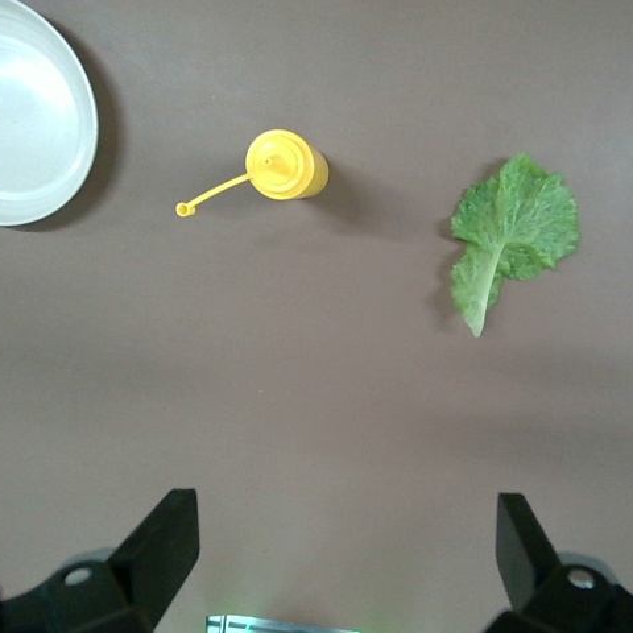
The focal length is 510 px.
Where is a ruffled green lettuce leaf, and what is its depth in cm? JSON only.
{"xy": [512, 236], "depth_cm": 48.8}
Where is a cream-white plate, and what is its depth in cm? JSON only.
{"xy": [13, 114], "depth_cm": 47.0}
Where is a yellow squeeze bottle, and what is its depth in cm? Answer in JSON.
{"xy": [285, 166], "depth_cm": 34.6}
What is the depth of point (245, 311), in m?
0.53
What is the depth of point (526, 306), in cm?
52.9
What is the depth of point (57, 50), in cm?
44.8
